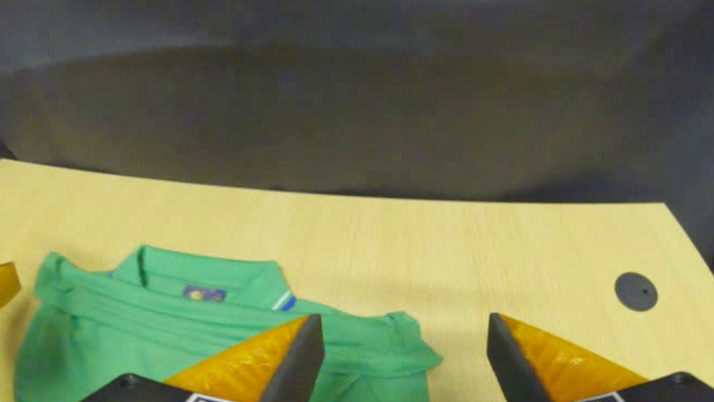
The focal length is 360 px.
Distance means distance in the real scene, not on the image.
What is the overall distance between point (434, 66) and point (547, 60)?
3.79 inches

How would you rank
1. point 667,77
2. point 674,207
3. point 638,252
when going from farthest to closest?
point 674,207 → point 638,252 → point 667,77

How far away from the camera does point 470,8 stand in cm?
21.0

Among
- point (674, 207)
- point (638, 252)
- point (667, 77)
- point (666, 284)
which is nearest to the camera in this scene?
point (667, 77)

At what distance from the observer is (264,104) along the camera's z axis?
304 mm

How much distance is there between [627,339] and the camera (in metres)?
0.22

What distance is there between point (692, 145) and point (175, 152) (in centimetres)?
61.6

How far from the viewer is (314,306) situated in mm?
273

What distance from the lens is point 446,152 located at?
0.33 meters

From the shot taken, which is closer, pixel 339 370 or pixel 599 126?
pixel 339 370

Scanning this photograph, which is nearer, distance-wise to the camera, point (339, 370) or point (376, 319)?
point (339, 370)

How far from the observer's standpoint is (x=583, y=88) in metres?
0.25

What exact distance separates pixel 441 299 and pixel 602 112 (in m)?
0.25

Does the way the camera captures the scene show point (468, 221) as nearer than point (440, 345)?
No

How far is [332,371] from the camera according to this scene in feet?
0.74

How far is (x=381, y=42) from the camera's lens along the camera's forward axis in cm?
24.4

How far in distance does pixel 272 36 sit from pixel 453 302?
28.7 centimetres

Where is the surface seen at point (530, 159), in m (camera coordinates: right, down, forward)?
(0.177, -0.046, 0.326)

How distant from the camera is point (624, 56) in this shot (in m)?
0.21

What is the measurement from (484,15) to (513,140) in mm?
143

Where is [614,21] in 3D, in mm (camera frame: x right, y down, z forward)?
(202, -161, 189)

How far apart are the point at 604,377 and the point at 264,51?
0.31 meters

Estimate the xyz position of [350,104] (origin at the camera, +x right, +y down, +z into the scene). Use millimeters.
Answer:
(-7, -95, 296)
